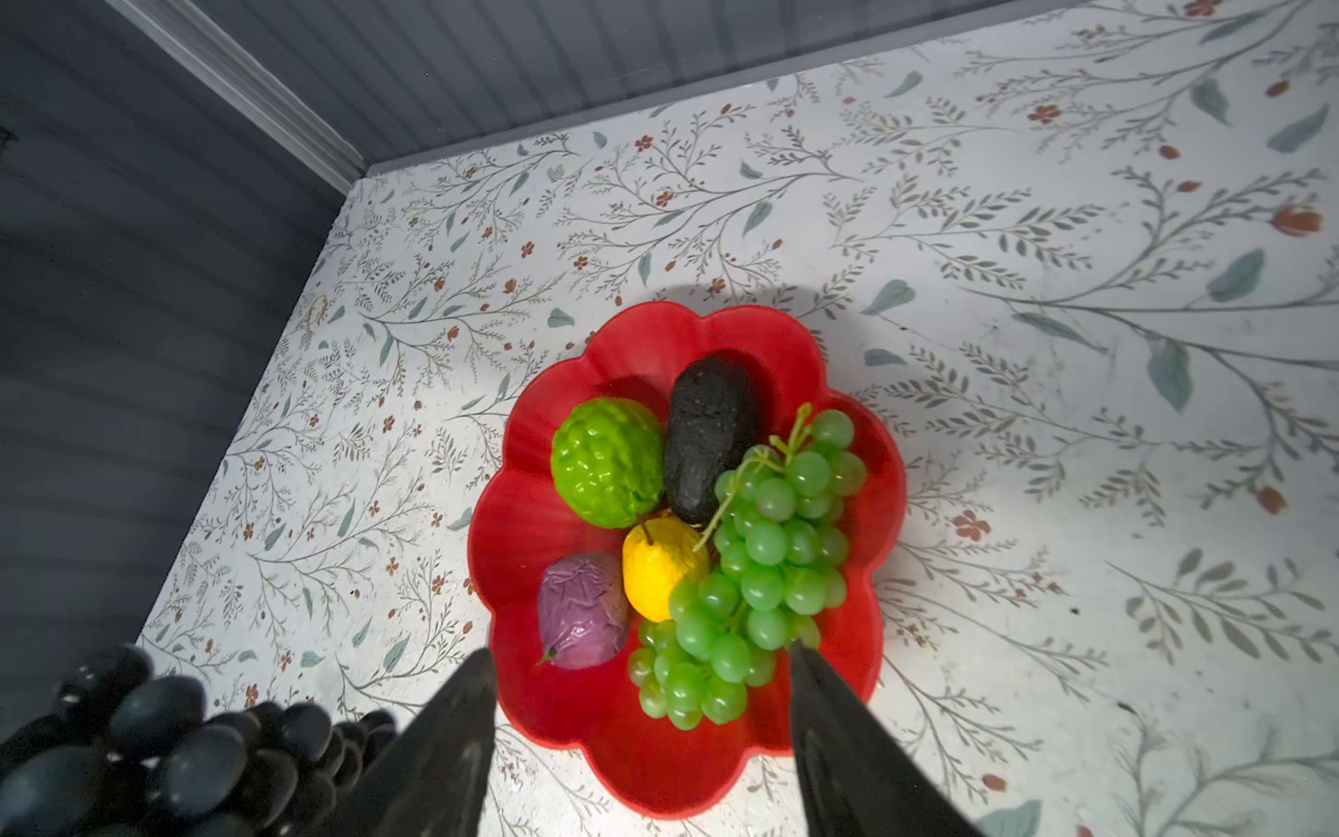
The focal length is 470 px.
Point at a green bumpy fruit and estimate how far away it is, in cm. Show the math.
Location: (607, 440)
Endpoints: (605, 398), (609, 528)
Size in pixels = sqrt((609 - 605)**2 + (528 - 398)**2) = 130 px
Real size ~ 7.3 cm
Depth = focal length * real size / size in pixels = 470 * 7.3 / 130 = 26.4 cm
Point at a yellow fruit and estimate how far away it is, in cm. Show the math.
Location: (662, 562)
Endpoints: (628, 599), (690, 526)
Size in pixels = sqrt((690 - 628)**2 + (599 - 526)**2) = 96 px
Real size ~ 4.9 cm
Depth = focal length * real size / size in pixels = 470 * 4.9 / 96 = 24.0 cm
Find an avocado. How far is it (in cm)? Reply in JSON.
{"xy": [713, 399], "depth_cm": 25.9}
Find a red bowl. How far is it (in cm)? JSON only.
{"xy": [667, 771], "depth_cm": 22.2}
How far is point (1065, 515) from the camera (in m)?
0.222
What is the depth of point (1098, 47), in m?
0.290
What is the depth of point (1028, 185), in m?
0.280
